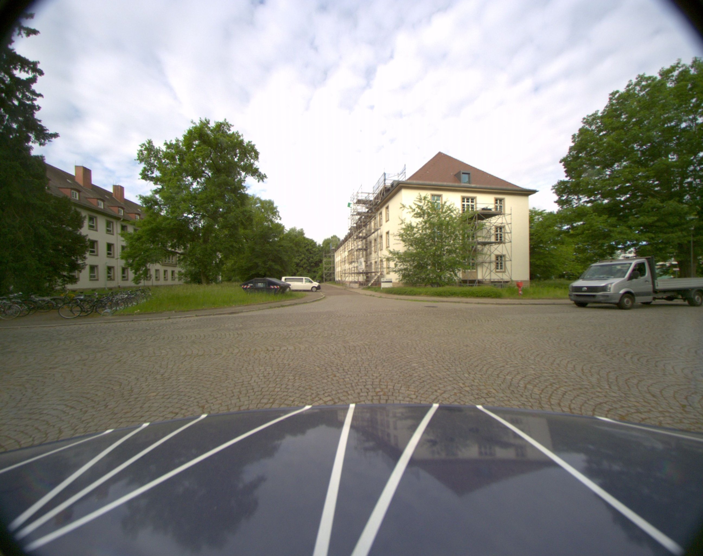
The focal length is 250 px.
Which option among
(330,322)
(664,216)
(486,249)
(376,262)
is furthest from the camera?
(376,262)

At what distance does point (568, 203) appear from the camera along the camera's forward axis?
1030 inches

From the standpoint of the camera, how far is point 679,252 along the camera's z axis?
21074 millimetres

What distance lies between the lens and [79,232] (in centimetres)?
1960

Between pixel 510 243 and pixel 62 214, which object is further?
pixel 510 243

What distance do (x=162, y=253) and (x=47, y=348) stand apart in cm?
2604

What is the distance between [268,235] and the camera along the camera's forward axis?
152 feet

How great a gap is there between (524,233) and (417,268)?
16485 mm

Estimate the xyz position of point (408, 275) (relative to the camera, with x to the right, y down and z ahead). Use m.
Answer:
(5.28, -0.50, 23.33)

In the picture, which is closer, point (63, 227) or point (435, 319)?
point (435, 319)

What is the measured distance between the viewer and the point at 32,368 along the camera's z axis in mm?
4964

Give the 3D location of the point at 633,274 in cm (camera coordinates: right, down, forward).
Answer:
(1265, -27, 1112)

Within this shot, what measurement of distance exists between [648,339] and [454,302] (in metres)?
10.3

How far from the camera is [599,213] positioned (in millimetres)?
21452

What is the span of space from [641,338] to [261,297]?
1789 cm

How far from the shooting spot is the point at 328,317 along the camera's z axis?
10218 millimetres

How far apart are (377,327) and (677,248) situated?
25457mm

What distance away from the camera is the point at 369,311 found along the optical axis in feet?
41.3

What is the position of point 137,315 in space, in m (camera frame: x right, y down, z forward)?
(-10.50, 1.68, 12.02)

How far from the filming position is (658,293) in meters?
11.2

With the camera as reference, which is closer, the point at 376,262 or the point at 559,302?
the point at 559,302

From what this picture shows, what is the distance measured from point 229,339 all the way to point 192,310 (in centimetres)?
822

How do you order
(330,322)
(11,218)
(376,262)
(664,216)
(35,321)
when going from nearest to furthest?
1. (330,322)
2. (35,321)
3. (11,218)
4. (664,216)
5. (376,262)
